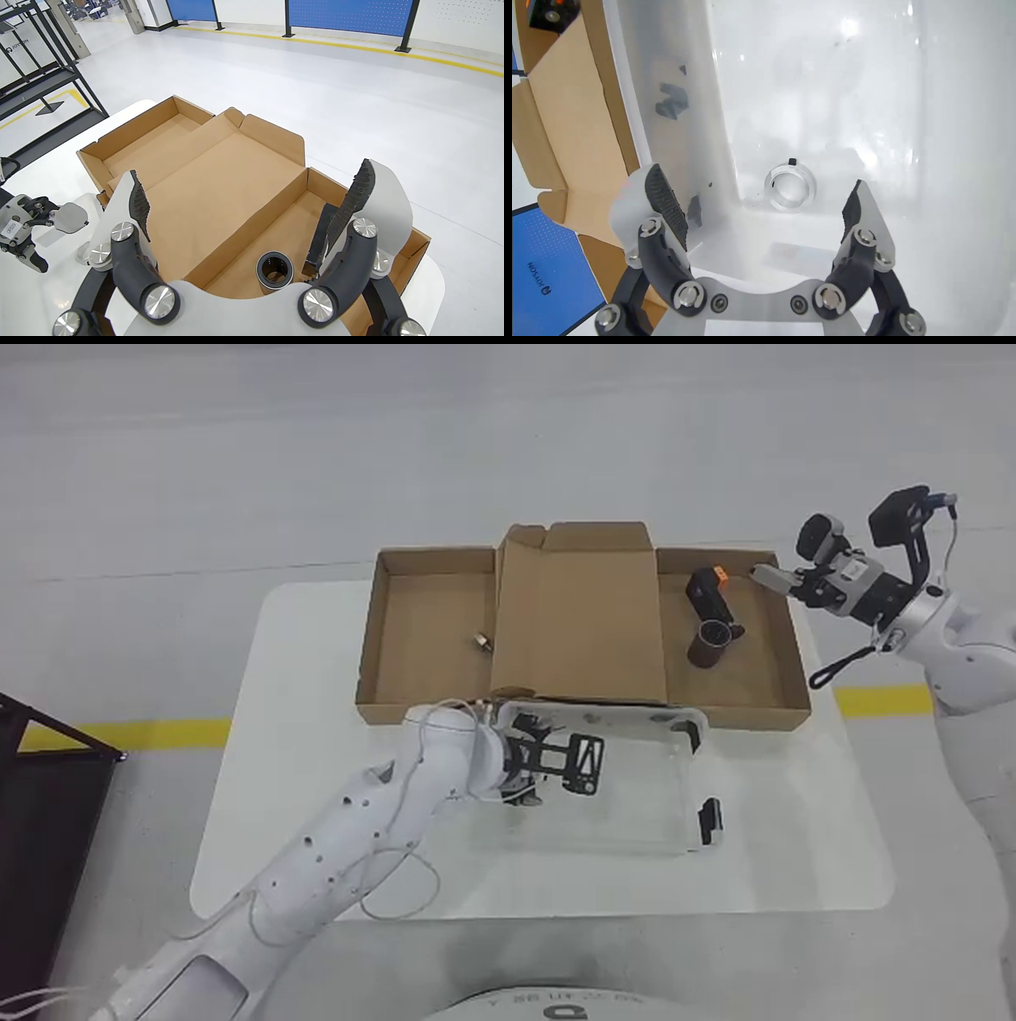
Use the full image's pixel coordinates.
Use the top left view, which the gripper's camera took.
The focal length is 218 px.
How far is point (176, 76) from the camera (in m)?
2.587
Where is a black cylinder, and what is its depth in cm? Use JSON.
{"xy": [273, 271], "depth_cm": 32.7}
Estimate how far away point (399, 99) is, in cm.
160.7
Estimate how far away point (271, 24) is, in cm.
274.0
